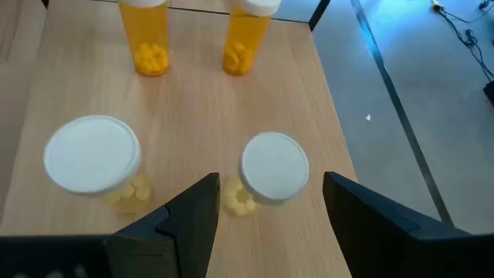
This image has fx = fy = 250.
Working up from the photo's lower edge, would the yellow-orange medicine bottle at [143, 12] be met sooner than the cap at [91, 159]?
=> no
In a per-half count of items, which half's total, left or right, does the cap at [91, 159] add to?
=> left
